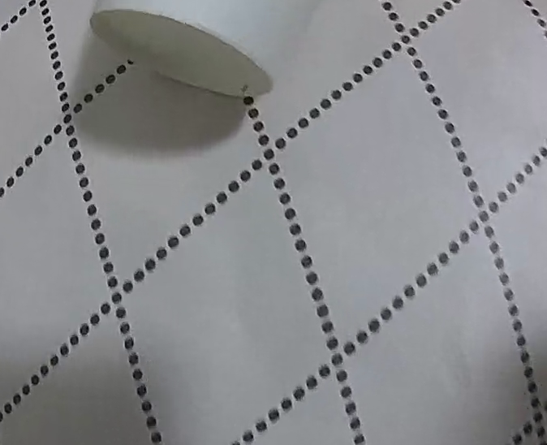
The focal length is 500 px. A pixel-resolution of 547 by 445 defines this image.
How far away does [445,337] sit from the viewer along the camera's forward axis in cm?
13.4

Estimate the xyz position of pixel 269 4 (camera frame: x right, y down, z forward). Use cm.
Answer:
(0.0, -5.3, 11.2)

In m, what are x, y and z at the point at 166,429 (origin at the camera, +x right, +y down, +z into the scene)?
(-0.030, 0.058, 0.131)

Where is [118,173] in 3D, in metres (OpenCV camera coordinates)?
(-0.046, -0.016, 0.147)

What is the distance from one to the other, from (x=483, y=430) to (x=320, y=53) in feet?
0.405

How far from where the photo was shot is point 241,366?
5.27 inches

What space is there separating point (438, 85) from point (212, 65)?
0.236 ft

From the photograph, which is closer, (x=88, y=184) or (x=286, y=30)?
(x=286, y=30)

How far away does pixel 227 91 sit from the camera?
0.472ft

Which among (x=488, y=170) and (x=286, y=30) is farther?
(x=488, y=170)

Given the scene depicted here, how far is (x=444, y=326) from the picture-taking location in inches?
5.29

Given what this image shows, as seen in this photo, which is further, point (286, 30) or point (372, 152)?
point (372, 152)

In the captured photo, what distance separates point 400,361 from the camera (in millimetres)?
133

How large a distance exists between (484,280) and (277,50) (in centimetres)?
8.5

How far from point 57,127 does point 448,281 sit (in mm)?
130

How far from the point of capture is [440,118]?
0.147m

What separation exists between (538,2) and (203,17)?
133mm

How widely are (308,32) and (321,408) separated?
0.115 m

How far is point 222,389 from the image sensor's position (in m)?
0.133

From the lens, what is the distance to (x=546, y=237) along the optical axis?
139 mm

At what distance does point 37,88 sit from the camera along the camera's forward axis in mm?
156
